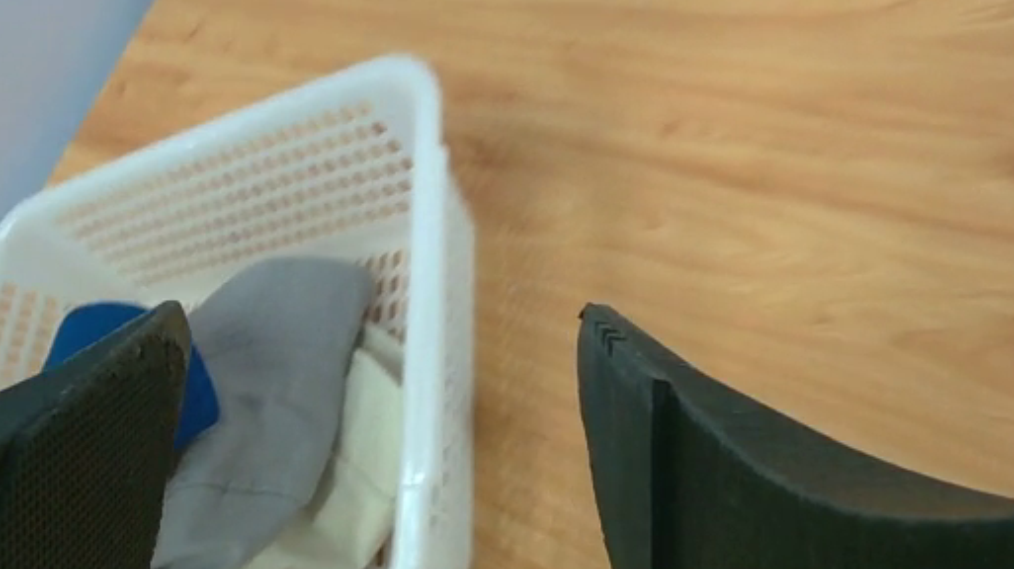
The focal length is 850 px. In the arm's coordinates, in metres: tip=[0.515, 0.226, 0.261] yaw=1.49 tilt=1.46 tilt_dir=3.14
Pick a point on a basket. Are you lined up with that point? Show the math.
Basket: at (307, 178)
Spot straight below the gripper: (743, 559)
Error right in the picture ≈ -0.182 m
Error up in the picture ≈ 0.206 m
Picture right, in the arm's axes = (cos(yaw), sin(yaw)) = (cos(1.49), sin(1.49)) = (0.081, 0.997)
Picture up, in the arm's axes = (-sin(yaw), cos(yaw)) = (-0.997, 0.081)
Move = error right · picture right + error up · picture up = -0.182 · (0.081, 0.997) + 0.206 · (-0.997, 0.081) = (-0.220, -0.165) m
Goal = tip + move = (0.515, 0.226) + (-0.220, -0.165) = (0.295, 0.061) m
Distance to move = √((-0.220)² + (-0.165)²) = 0.275 m
Lined up (within 0.02 m)? 0.275 ≥ 0.02, so no
